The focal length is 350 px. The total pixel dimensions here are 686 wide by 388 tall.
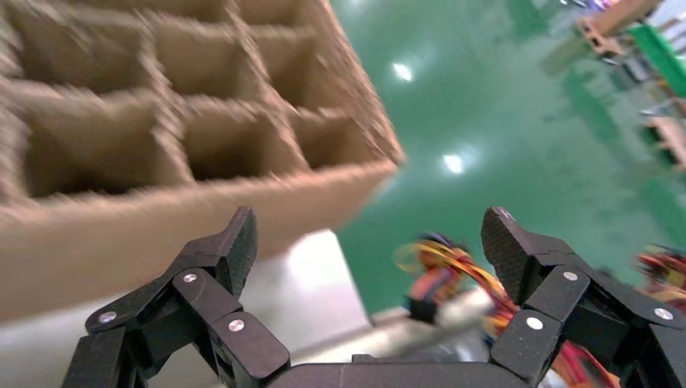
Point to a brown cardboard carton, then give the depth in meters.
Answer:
(162, 122), 0.270 meters

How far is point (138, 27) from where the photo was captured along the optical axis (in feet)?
0.890

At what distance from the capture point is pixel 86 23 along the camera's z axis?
25.3cm

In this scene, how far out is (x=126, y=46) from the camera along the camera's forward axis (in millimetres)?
280
